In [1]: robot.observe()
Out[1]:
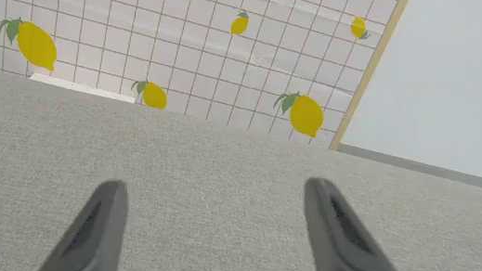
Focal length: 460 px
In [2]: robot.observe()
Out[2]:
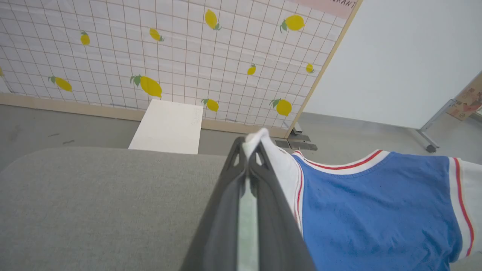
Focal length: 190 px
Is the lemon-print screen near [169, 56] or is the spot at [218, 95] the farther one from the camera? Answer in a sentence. Comparing how far the lemon-print screen near [169, 56] and the spot at [218, 95] are from the camera, the farther is the spot at [218, 95].
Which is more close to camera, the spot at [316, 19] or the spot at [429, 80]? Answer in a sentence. Of the spot at [316, 19] and the spot at [429, 80], the camera is closer to the spot at [316, 19].
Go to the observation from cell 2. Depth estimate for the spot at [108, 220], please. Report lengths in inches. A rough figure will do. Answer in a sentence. From where the picture was taken, the spot at [108, 220] is about 9 inches away.
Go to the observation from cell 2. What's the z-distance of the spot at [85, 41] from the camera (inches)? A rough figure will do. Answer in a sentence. The camera is separated from the spot at [85, 41] by 23 inches.
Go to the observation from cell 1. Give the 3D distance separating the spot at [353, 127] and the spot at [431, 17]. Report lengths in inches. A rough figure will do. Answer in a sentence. The direct distance between the spot at [353, 127] and the spot at [431, 17] works out to 13 inches.
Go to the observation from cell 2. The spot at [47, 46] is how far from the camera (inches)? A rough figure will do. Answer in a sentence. The camera is separated from the spot at [47, 46] by 23 inches.
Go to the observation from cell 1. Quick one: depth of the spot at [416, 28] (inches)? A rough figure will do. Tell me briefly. The spot at [416, 28] sits 44 inches from the camera.
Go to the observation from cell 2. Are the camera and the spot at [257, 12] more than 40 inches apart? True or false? False
